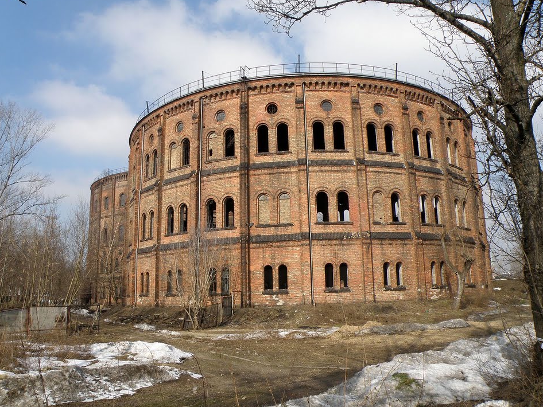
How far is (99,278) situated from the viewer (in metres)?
34.9

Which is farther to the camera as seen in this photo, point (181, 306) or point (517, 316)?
point (181, 306)

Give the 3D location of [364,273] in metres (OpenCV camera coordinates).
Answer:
(4.67, 3.51, 20.67)

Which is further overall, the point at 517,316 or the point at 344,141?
the point at 344,141

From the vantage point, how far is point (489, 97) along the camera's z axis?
5232 millimetres

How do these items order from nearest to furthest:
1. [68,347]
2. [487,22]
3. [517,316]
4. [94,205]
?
[487,22] → [68,347] → [517,316] → [94,205]

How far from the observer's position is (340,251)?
20.8m

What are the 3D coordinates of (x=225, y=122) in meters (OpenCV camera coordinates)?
(-2.64, -4.61, 23.43)

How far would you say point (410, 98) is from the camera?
2442 centimetres

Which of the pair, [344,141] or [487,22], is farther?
[344,141]

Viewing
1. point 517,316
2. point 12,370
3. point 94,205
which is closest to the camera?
point 12,370

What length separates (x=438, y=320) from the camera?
17.2 m

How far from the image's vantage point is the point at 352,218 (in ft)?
70.2

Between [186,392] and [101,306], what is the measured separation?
24.8 meters

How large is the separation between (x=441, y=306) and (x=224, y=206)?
12.3 m

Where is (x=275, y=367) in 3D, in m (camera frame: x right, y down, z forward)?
(0.09, 3.84, 9.58)

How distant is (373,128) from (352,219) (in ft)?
19.6

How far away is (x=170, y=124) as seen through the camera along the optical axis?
25.7 m

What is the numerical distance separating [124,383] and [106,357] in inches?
106

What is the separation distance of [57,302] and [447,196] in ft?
75.1

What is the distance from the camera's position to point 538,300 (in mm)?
4856

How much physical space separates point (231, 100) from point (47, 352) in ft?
56.1

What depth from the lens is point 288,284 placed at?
2068cm
